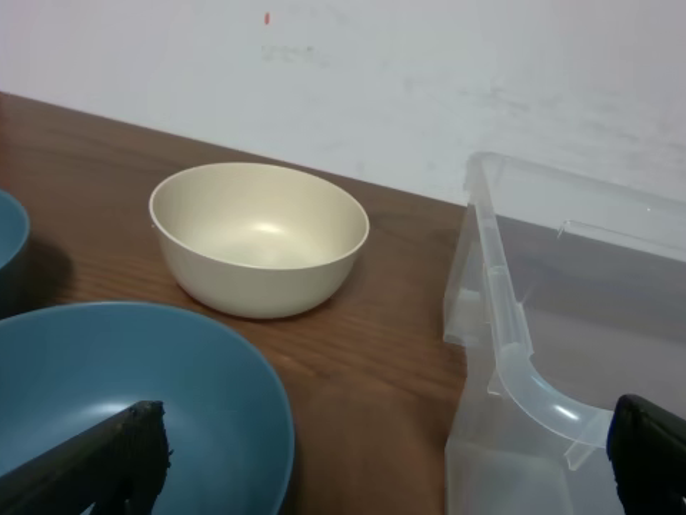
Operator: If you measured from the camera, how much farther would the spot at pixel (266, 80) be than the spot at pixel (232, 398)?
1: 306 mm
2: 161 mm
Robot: 1
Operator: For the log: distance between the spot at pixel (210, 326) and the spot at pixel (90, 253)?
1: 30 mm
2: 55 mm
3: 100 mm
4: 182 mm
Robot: 4
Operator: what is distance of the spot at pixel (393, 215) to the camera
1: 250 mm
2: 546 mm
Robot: 2
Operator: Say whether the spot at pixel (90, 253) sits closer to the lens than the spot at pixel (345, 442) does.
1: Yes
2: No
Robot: 2
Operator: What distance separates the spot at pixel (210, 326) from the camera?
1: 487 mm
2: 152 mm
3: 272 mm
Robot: 3
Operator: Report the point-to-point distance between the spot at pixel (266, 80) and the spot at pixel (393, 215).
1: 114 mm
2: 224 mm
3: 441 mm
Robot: 2
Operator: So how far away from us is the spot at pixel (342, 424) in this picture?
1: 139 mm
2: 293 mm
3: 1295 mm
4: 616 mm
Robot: 2
